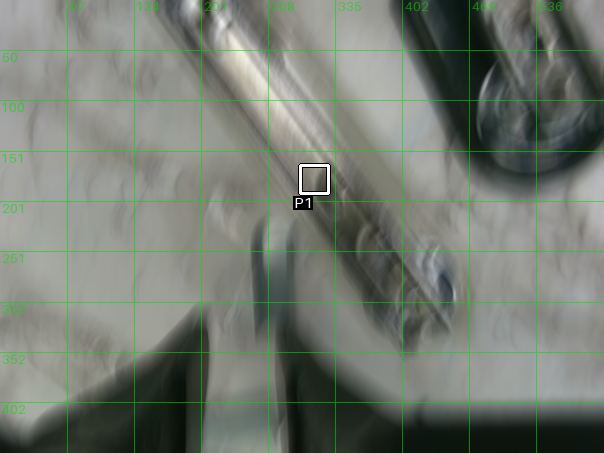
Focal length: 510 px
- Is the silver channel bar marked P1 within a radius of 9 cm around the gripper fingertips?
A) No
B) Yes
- B) Yes
